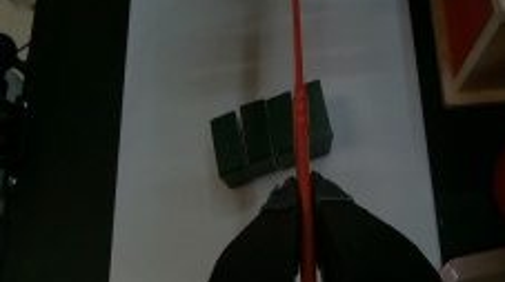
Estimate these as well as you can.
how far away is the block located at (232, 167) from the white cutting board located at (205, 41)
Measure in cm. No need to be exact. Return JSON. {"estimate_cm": 11}
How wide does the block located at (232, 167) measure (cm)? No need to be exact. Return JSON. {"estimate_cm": 2}
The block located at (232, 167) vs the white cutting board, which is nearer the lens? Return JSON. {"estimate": "block"}
